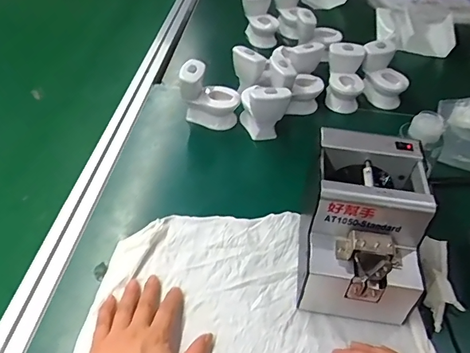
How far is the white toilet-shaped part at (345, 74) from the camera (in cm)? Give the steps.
Opposite edges: (348, 42), (343, 114)
Actual size ~ 13.8 cm
Size in pixels = sqrt((348 - 343)**2 + (114 - 42)**2) = 72 px
Focal length ~ 440 px
Depth = focal length * actual size / size in pixels = 440 * 13.8 / 72 = 84.3 cm
